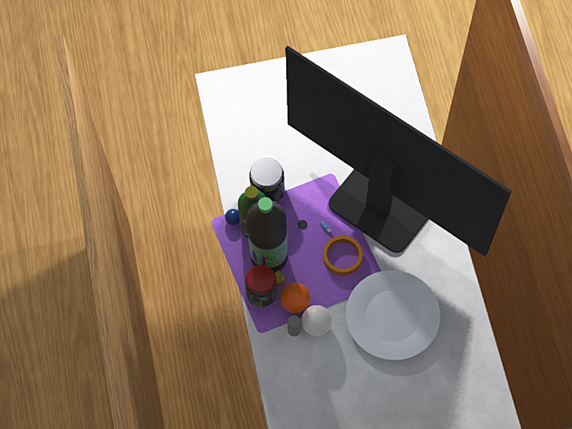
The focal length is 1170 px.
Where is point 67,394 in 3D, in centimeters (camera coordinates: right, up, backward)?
(-66.5, -54.7, -355.2)

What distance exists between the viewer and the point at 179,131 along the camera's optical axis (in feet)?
12.803

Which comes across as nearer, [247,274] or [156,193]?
[247,274]

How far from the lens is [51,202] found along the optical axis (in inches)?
149.84

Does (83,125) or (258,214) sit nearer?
(258,214)

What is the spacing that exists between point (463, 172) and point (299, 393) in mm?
645

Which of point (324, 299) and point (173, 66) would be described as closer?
point (324, 299)

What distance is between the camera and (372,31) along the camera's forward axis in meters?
4.048

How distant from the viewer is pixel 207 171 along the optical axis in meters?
3.843

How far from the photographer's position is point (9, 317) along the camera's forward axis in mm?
3652

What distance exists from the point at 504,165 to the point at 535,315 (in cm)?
39.2

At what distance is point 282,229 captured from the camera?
255.7cm

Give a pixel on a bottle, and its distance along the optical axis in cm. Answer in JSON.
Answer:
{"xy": [267, 234], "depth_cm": 253.9}

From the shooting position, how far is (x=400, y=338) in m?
2.686

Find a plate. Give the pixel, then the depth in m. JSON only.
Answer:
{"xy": [392, 314], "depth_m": 2.708}

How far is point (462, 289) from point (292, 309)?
1.330 ft

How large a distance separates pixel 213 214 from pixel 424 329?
1.255 m

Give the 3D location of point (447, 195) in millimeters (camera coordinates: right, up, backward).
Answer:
(351, 41, -2529)

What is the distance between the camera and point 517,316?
317.1 cm
